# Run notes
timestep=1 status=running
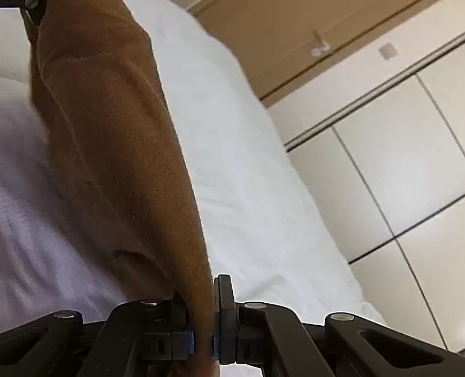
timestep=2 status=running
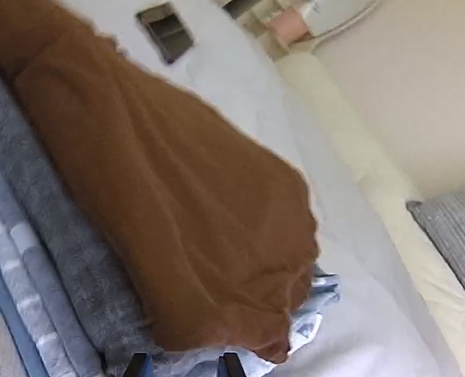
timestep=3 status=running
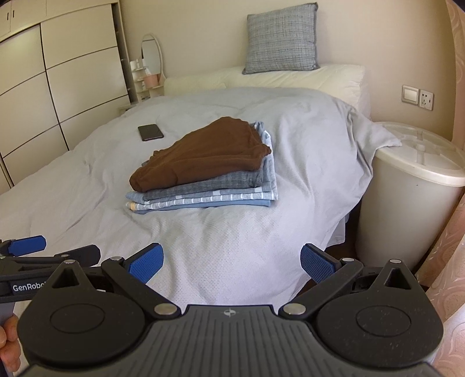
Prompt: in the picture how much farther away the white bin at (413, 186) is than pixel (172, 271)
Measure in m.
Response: about 0.18m

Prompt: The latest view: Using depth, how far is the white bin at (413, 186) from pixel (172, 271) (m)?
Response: about 0.67m

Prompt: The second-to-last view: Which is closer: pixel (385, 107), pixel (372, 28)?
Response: pixel (385, 107)

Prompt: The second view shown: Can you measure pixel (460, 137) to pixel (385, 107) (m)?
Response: about 0.29m

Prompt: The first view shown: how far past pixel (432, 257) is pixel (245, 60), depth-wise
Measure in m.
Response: about 0.34m

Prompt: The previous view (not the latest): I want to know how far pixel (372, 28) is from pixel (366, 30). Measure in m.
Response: about 0.02m

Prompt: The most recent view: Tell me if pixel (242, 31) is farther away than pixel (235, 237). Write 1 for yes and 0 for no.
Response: 1

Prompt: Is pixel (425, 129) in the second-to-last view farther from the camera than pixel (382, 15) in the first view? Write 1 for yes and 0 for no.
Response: 0

